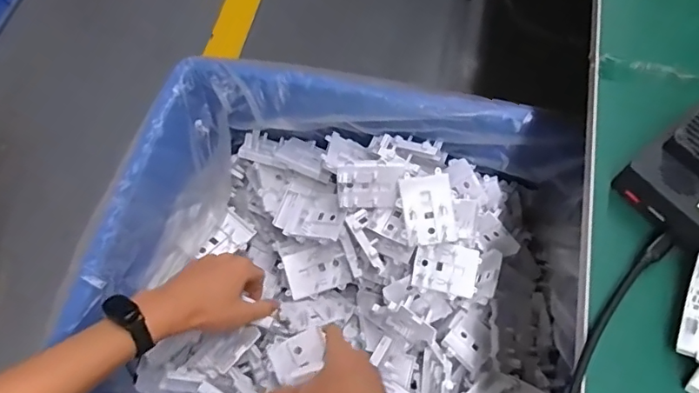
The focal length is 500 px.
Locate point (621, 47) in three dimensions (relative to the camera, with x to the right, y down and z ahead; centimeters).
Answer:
(20.6, -11.3, 36.4)

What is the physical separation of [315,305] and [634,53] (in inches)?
17.53

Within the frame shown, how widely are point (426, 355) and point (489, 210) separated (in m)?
0.202

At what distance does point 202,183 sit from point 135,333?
22.2cm

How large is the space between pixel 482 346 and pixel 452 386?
60 mm

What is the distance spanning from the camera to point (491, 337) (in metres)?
0.585

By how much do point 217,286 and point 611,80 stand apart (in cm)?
41.1

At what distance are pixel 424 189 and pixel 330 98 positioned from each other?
15.0 centimetres

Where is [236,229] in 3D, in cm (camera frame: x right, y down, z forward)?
(-14.9, 4.3, 66.7)

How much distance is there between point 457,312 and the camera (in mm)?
631

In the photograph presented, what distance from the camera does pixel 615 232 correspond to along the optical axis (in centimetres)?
32.1

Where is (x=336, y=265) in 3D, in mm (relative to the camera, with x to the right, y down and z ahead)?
(-17, 90, 657)

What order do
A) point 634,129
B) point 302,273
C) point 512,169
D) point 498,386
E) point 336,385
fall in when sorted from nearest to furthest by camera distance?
point 634,129
point 336,385
point 498,386
point 512,169
point 302,273

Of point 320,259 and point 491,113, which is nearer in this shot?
point 491,113

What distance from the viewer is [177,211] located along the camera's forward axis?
0.610 metres

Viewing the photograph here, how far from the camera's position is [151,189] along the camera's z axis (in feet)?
1.888

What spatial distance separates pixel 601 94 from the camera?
35.3 centimetres

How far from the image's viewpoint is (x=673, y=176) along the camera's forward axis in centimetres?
29.3

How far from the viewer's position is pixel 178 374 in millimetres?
530

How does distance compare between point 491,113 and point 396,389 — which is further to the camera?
point 396,389

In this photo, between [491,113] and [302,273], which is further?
[302,273]

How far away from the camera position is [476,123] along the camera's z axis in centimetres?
54.2

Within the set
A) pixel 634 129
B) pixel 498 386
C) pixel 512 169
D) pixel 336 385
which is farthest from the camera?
pixel 512 169
